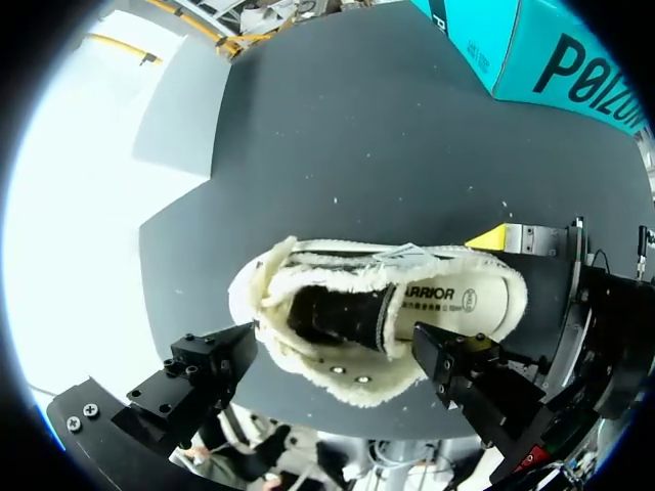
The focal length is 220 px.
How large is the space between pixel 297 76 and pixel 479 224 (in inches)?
11.65

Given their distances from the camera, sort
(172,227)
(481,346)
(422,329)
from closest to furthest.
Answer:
(481,346) → (422,329) → (172,227)

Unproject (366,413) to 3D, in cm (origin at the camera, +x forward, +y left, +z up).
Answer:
(19.6, -3.9, -18.7)

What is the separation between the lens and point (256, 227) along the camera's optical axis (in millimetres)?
245

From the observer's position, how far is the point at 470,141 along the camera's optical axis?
157 mm

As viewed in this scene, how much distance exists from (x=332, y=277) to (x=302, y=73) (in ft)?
0.96

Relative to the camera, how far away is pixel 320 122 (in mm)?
215

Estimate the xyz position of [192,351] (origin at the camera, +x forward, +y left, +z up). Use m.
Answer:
(0.060, 0.051, -0.036)

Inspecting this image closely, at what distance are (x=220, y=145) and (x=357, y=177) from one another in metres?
0.24

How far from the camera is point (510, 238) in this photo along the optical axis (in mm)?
113

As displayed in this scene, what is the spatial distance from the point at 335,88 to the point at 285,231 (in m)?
0.19

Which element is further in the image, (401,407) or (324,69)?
(324,69)

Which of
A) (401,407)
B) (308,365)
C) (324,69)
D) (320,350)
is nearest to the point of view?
(308,365)

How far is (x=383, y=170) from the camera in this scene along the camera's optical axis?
19.1 cm

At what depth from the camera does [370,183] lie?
19.6 centimetres

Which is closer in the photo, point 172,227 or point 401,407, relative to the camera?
point 401,407

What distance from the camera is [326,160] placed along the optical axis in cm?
21.3

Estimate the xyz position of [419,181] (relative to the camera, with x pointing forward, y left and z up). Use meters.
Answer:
(0.179, -0.078, 0.064)

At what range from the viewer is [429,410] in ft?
0.56

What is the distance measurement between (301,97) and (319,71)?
5.1 cm

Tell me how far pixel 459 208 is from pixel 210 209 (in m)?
0.32

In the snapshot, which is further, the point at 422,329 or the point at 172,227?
the point at 172,227

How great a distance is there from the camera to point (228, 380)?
6.9 cm
